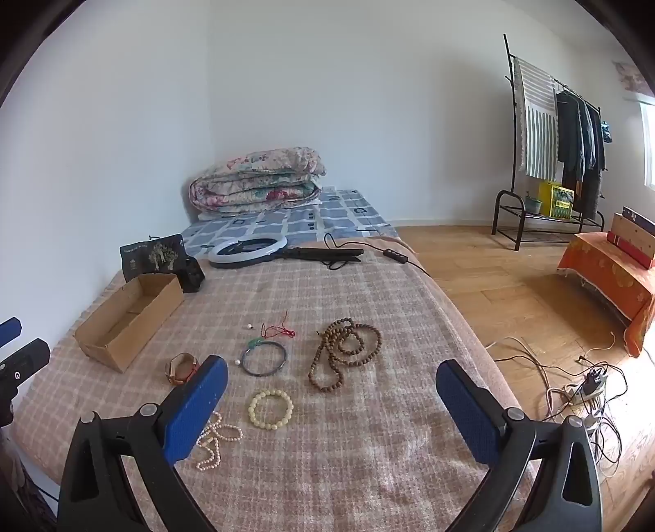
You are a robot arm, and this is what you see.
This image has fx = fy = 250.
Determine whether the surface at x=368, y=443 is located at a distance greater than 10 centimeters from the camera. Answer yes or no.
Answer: Yes.
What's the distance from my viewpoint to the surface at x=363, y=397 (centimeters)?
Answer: 30.6 centimeters, roughly.
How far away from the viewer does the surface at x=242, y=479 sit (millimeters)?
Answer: Roughly 207 millimeters from the viewpoint.
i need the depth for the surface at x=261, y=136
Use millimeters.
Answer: It's about 1519 millimeters away.
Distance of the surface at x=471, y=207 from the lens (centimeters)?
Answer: I'd say 190.5 centimeters.
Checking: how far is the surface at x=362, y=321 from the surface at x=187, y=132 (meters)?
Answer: 1.538 meters or so.
